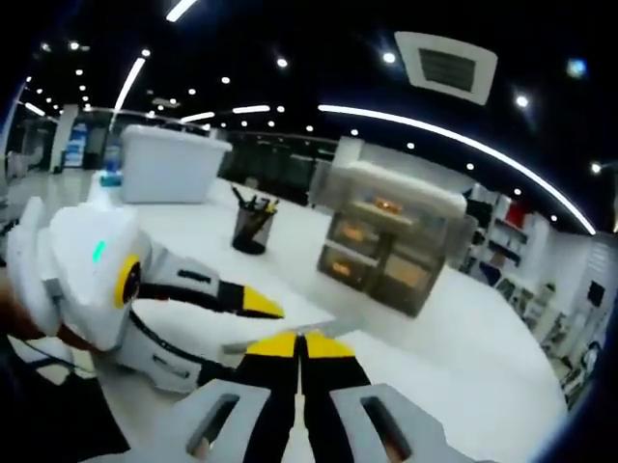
Query: what is distance of the spot at pixel (261, 168) to the camera
Result: Approx. 5393 millimeters
Query: what is the distance from camera to the spot at pixel (267, 121) minus the distance to the spot at pixel (462, 201)
Result: Approx. 4825 millimeters
Query: How far off is the spot at pixel (261, 168) from the spot at pixel (150, 166)?
Result: Approx. 5264 millimeters
Query: Judging from the image, how far is the spot at pixel (140, 172) from the spot at pixel (267, 121)?
Result: Approx. 5624 millimeters
Query: From the camera's point of view, is the spot at pixel (421, 318) more than 180 millimeters away? Reply YES or NO.
Result: YES
